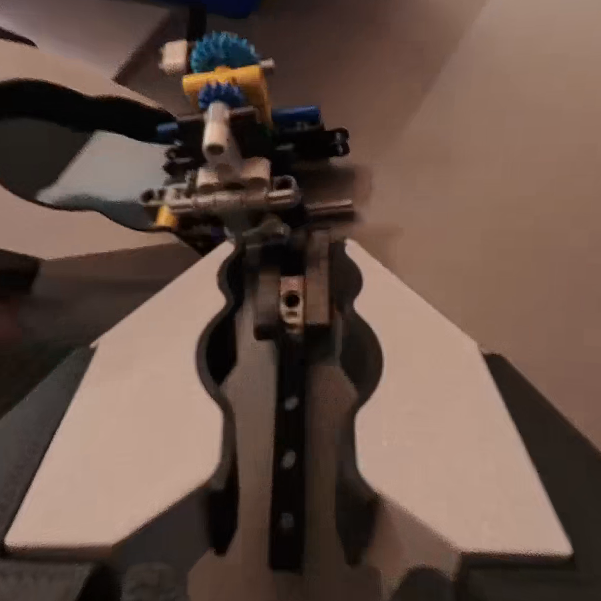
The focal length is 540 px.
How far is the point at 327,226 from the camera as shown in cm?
19.6

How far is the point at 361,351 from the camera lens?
0.10 m

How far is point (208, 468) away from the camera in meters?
0.07

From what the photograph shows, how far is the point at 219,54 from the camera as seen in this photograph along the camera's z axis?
159mm

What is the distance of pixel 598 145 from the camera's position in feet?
0.62

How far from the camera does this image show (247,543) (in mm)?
154

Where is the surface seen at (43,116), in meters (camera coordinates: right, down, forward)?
(-0.089, -0.065, 0.184)

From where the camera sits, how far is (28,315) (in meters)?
0.18

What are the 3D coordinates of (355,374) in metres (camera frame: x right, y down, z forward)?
(0.011, 0.015, 0.110)

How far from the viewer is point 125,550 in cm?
6.3

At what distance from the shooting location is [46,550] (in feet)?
0.21

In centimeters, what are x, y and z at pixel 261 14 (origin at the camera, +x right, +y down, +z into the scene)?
(-1.9, -13.9, 25.6)
